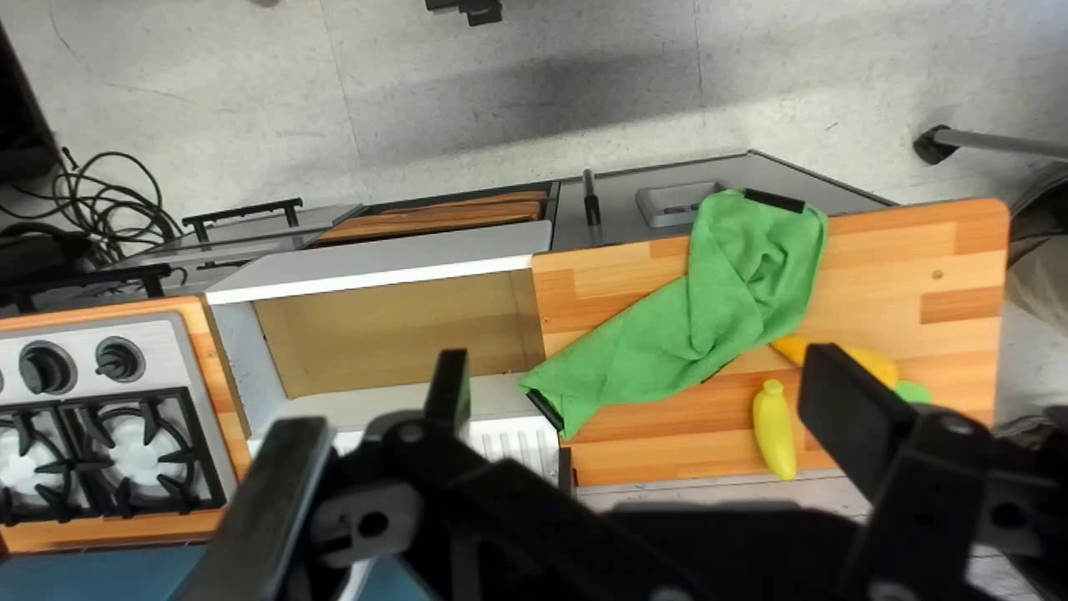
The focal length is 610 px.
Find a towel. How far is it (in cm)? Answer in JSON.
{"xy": [732, 305], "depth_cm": 50.4}
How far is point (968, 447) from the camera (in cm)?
11.0
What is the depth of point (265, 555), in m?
0.083
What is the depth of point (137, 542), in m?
0.684
